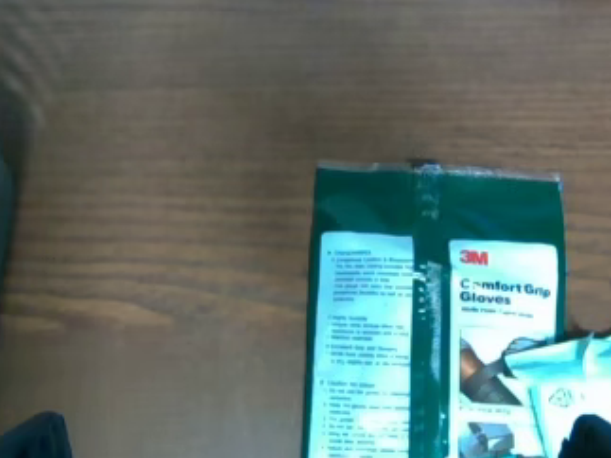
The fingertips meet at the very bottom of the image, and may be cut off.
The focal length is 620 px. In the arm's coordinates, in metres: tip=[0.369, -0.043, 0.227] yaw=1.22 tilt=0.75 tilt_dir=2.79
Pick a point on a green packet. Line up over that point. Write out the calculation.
Green packet: pixel (439, 258)
Spot straight below the gripper: (308, 425)
Gap right in the picture ≈ 0.071 m
Gap up in the picture ≈ 0.087 m
Picture right, in the arm's axes = (cos(yaw), sin(yaw)) = (cos(1.22), sin(1.22)) = (0.344, 0.939)
Picture up, in the arm's axes = (-sin(yaw), cos(yaw)) = (-0.939, 0.344)
Move = gap right × picture right + gap up × picture up = 0.071 × (0.344, 0.939) + 0.087 × (-0.939, 0.344) = (-0.057, 0.097) m
Goal = tip + move = (0.369, -0.043) + (-0.057, 0.097) = (0.312, 0.054) m
Length of the move = √((-0.057)² + 0.097²) = 0.113 m
Lined up already (within 0.02 m)? 0.113 ≥ 0.02, so no
